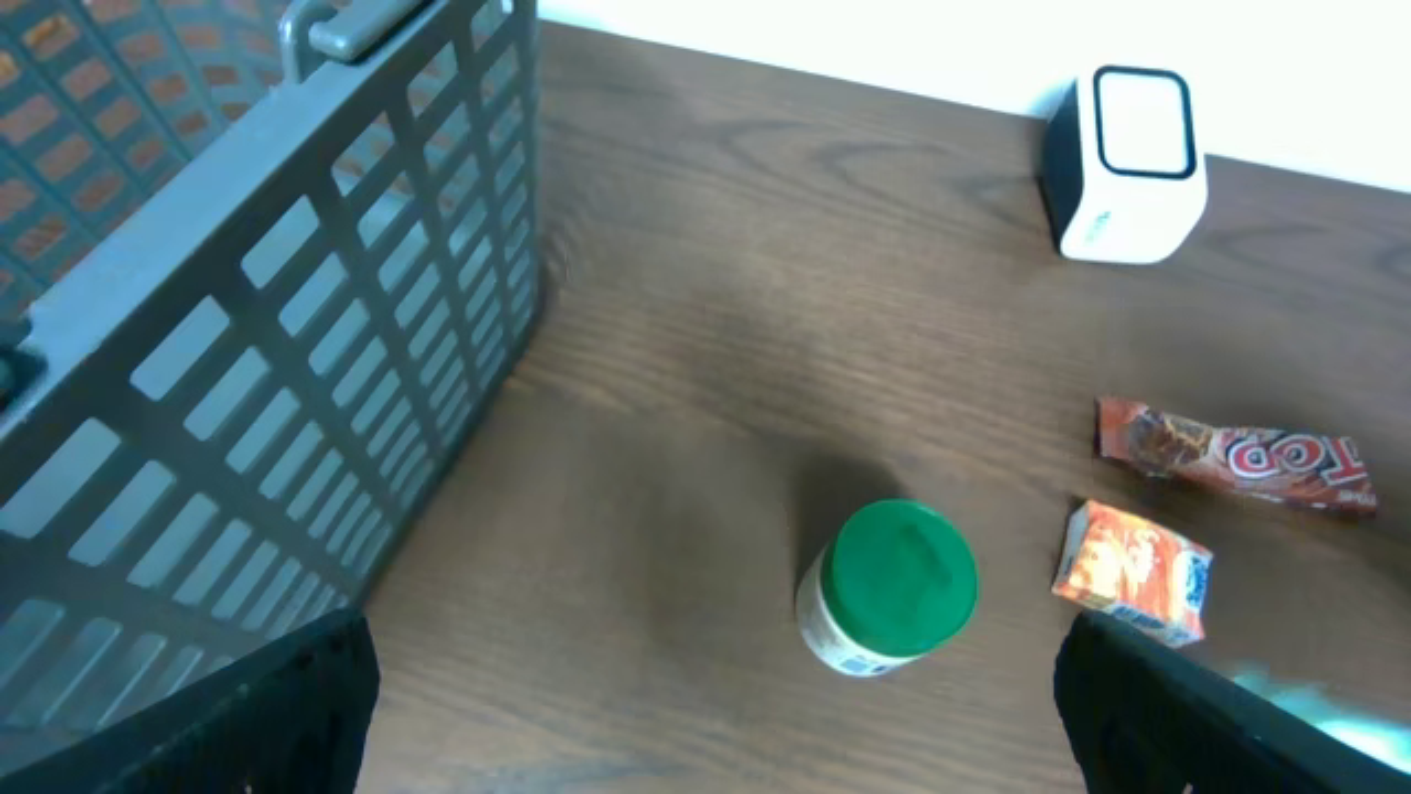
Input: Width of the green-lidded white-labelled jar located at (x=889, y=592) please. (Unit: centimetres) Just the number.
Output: 6.0
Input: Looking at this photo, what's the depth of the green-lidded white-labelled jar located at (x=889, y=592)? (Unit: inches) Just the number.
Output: 12.1
